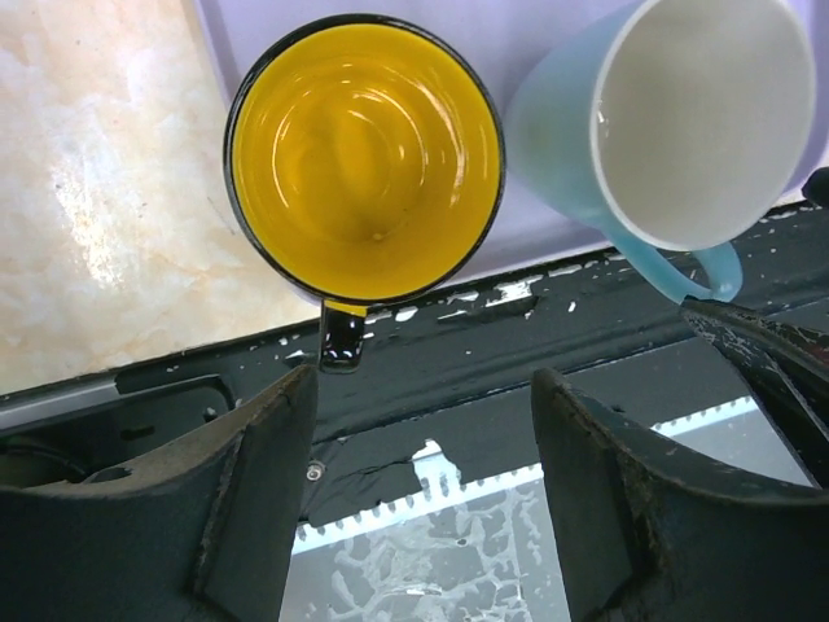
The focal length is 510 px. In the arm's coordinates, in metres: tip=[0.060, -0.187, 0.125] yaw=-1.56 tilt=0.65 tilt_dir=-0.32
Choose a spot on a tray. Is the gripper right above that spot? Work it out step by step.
Tray: pixel (499, 35)
Going straight down, the gripper lands at: (373, 293)
Error right in the picture ≈ 0.063 m
Error up in the picture ≈ 0.120 m
Picture right, in the arm's axes = (cos(yaw), sin(yaw)) = (cos(-1.56), sin(-1.56)) = (0.011, -1.000)
Picture up, in the arm's axes = (-sin(yaw), cos(yaw)) = (1.000, 0.011)
Move = error right × picture right + error up × picture up = 0.063 × (0.011, -1.000) + 0.120 × (1.000, 0.011) = (0.121, -0.062) m
Target = tip + move = (0.060, -0.187) + (0.121, -0.062) = (0.181, -0.249) m
Length of the move = √(0.121² + (-0.062)²) = 0.136 m
Lined up (within 0.02 m)? 0.136 ≥ 0.02, so no
